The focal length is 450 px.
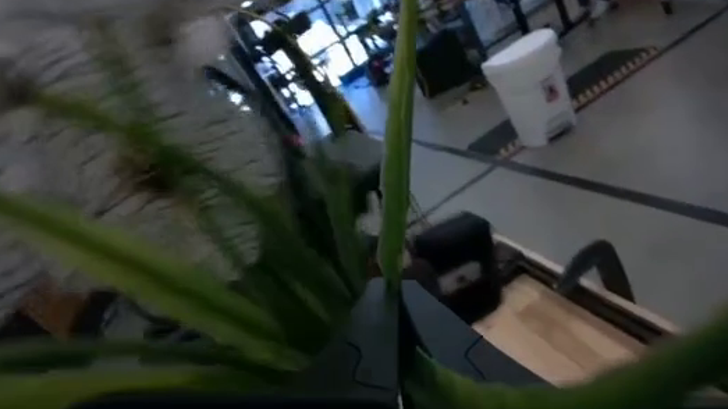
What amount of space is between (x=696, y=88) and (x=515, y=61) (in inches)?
40.78

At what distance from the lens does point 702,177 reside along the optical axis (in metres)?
2.044

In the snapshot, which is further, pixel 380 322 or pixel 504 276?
pixel 504 276

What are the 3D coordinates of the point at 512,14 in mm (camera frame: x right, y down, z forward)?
(1585, -2022, 4935)

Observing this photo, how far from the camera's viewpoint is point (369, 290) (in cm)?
9.8

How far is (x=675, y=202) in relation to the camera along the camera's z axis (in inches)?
78.61

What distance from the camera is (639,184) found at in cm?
223.4

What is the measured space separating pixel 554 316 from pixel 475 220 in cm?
44.7

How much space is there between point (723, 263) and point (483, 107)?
3057mm

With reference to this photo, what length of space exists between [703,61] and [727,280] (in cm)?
203.8

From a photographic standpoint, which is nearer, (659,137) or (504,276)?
(504,276)

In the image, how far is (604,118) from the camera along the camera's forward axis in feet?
9.851

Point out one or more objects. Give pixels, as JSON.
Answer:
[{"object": "green stem", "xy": [394, 135]}]

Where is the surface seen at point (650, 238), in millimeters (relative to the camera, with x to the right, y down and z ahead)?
(1185, 142, 1889)

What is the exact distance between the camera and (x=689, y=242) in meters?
1.767

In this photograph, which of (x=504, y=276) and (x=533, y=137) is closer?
(x=504, y=276)

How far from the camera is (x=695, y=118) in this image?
2.457m

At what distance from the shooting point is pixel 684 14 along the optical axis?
3739 millimetres
